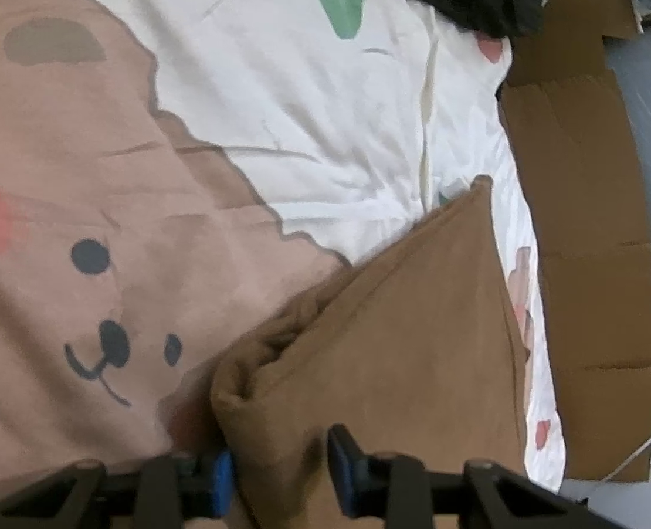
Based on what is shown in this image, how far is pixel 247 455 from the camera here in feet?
0.413

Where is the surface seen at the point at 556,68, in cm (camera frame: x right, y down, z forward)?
(41.3, -36.3, 64.0)

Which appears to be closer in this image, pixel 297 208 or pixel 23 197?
pixel 23 197

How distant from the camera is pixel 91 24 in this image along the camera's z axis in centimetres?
12.2

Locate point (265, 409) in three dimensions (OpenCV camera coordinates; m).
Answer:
(-0.018, 0.045, 0.129)

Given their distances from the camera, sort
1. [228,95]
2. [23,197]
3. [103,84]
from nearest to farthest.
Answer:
[23,197] < [103,84] < [228,95]

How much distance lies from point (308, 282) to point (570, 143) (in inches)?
27.30

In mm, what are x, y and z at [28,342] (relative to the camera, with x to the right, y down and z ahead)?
(-80, 18, 96)

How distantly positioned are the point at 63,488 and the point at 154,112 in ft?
0.408

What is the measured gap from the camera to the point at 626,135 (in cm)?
60.0

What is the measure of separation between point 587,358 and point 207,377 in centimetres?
78.1

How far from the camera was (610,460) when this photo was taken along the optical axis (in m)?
0.667

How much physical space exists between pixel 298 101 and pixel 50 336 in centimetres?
15.1

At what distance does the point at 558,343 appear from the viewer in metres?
0.728

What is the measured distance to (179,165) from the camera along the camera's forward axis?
0.146 meters

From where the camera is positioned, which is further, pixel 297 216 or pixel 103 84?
pixel 297 216

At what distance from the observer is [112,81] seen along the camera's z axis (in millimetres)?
129

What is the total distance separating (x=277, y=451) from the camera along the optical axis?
0.129m

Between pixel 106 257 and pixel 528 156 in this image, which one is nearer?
pixel 106 257

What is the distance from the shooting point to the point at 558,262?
71.1 cm

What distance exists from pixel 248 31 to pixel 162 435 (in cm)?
17.9

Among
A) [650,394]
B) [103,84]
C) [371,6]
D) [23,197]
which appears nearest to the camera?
[23,197]
